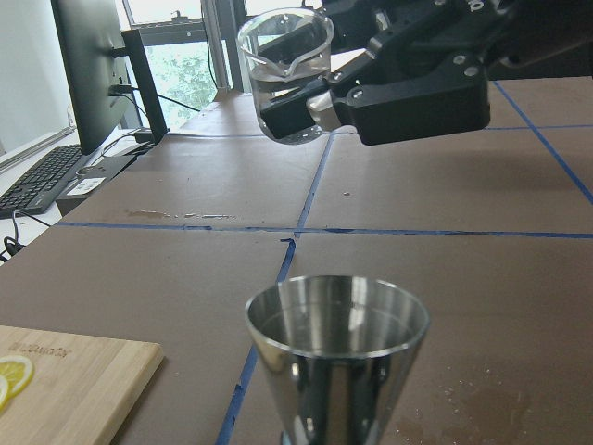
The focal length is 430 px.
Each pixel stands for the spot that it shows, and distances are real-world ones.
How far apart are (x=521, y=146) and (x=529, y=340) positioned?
497 mm

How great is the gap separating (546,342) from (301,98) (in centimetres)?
33.6

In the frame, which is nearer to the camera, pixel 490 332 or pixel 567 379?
pixel 567 379

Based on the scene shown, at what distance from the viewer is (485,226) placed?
565 millimetres

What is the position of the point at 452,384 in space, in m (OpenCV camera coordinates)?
(0.131, 0.134, 0.363)

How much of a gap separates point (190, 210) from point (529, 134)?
64.7 cm

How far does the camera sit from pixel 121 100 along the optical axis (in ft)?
3.61

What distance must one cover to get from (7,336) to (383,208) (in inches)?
19.12

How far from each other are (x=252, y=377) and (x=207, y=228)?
0.29 m

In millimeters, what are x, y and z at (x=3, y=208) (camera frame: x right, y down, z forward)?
(-662, -38, 967)

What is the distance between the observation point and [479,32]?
0.19 meters

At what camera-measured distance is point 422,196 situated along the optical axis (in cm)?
65.6

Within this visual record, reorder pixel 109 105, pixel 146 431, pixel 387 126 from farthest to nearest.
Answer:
pixel 109 105
pixel 146 431
pixel 387 126

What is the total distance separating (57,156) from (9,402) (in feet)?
3.42

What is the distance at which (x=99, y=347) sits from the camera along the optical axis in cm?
41.4

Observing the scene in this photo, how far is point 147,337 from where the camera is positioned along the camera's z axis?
445 millimetres

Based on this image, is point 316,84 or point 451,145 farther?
point 451,145

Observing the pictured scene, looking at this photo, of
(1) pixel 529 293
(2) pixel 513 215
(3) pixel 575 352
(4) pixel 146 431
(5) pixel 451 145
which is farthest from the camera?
(5) pixel 451 145

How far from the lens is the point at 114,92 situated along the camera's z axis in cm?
103.0

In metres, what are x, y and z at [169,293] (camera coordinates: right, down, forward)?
(-0.150, 0.080, 0.506)

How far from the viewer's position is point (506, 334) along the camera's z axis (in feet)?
1.32

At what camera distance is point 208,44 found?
4.101ft

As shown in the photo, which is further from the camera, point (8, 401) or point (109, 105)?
point (109, 105)
